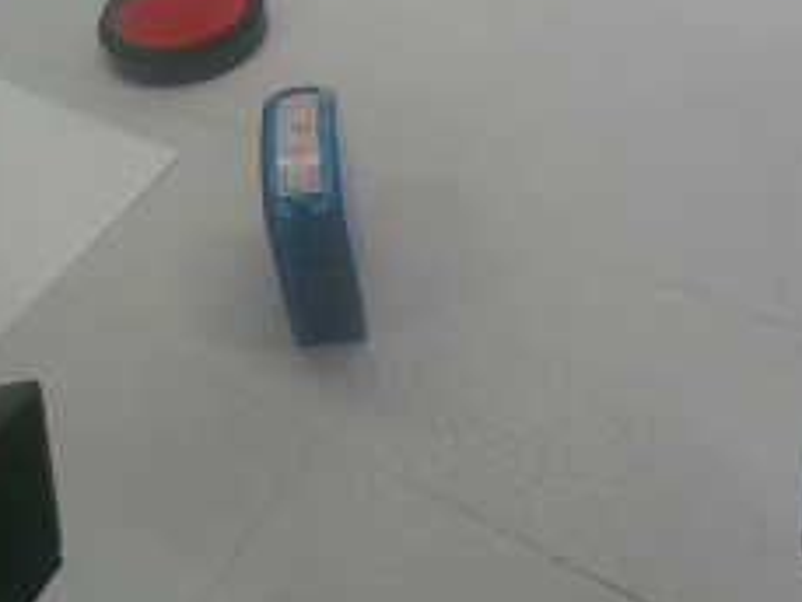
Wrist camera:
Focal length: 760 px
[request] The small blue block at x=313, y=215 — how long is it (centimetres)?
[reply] 7.1 centimetres
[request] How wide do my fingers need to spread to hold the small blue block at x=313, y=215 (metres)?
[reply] 0.019 metres
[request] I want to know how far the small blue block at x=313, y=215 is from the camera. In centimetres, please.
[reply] 18.3 centimetres
